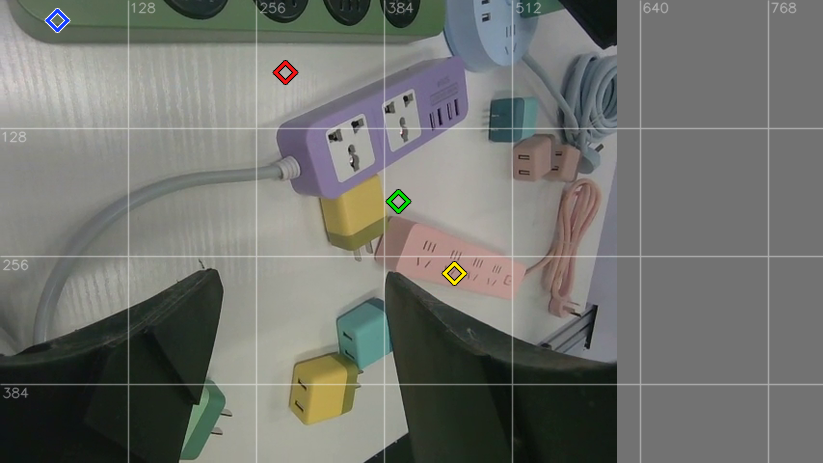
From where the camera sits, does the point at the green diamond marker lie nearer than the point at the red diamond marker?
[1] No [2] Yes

1

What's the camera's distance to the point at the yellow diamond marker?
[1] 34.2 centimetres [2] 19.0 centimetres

1

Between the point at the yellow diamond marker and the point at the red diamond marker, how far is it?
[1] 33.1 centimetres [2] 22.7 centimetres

2

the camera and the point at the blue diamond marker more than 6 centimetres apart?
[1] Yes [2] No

1

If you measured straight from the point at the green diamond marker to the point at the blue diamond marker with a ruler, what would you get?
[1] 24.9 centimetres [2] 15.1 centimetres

1

